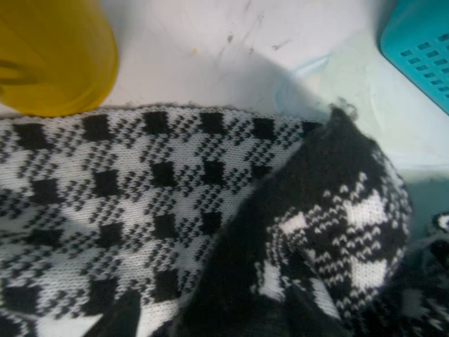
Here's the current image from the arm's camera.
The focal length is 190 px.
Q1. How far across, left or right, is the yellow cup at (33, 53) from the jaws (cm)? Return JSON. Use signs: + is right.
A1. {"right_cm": -7.5}

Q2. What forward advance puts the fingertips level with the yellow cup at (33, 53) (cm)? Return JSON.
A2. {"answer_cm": 3.3}

